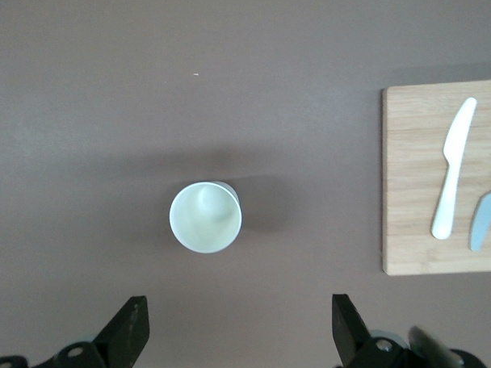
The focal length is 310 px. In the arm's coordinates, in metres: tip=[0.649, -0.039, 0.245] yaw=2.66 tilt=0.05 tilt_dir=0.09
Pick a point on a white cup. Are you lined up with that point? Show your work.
White cup: pixel (205, 216)
Going straight down, the gripper lands at: (257, 205)
Offset right in the image ≈ -0.067 m
Offset up in the image ≈ -0.014 m
Image right, in the arm's axes = (cos(yaw), sin(yaw)) = (cos(2.66), sin(2.66)) = (-0.886, 0.463)
Image up, in the arm's axes = (-sin(yaw), cos(yaw)) = (-0.463, -0.886)
Move = offset right × image right + offset up × image up = -0.067 × (-0.886, 0.463) + (-0.014) × (-0.463, -0.886) = (0.066, -0.019) m
New position = tip + move = (0.649, -0.039) + (0.066, -0.019) = (0.715, -0.058) m
Length of the move = √(0.066² + (-0.019)²) = 0.069 m
Lined up (within 0.02 m)? 0.069 ≥ 0.02, so no
